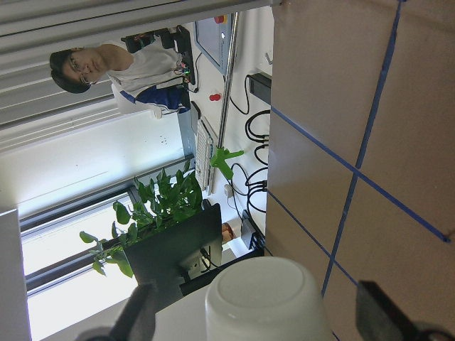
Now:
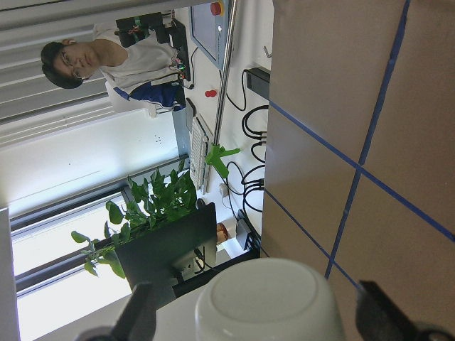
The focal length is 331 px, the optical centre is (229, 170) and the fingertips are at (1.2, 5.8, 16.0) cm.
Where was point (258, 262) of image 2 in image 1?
[256, 260]
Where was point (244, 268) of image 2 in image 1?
[245, 265]
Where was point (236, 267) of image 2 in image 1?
[238, 265]
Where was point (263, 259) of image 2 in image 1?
[262, 257]
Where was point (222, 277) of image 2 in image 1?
[226, 272]
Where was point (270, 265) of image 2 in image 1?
[266, 262]
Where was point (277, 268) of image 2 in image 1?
[272, 264]
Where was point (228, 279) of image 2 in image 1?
[231, 274]
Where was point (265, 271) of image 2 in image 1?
[262, 267]
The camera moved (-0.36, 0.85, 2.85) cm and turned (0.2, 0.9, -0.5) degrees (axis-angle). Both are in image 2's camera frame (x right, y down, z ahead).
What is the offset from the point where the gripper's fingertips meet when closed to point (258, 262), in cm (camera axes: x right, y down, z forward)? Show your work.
Match in image 1: (256, 260)
Lens distortion: small
With the camera's turn undone = (256, 260) rotated by (-0.2, -0.9, 0.5) degrees = (250, 261)
Shift in x = 250 - 258 = -8 px, too small to triangulate
Depth ~ 14.8 cm
Right of the camera = (x - centre x) * depth / focal length = (258 - 229) * 14.8 / 331 = 1.3 cm
Down from the camera = (y - centre y) * depth / focal length = (262 - 170) * 14.8 / 331 = 4.1 cm
From the fingertips = (right, down, depth) - fingertips = (1.3, 4.1, 14.8) - (1.2, 5.8, 16.0) = (0.1, -1.7, -1.2) cm
If I closed now, would that point be between the fingertips? maybe
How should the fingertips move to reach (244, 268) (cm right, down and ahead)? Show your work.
Match in image 1: (245, 265)
Lens distortion: small
With the camera's turn undone = (245, 265) rotated by (-0.2, -0.9, 0.5) degrees = (239, 266)
Shift in x = 239 - 244 = -5 px, too small to triangulate
Depth ~ 14.6 cm
Right of the camera = (x - centre x) * depth / focal length = (244 - 229) * 14.6 / 331 = 0.7 cm
Down from the camera = (y - centre y) * depth / focal length = (268 - 170) * 14.6 / 331 = 4.3 cm
From the fingertips = (right, down, depth) - fingertips = (0.7, 4.3, 14.6) - (1.2, 5.8, 16.0) = (-0.5, -1.5, -1.4) cm
If I closed now, would that point be between the fingertips? maybe
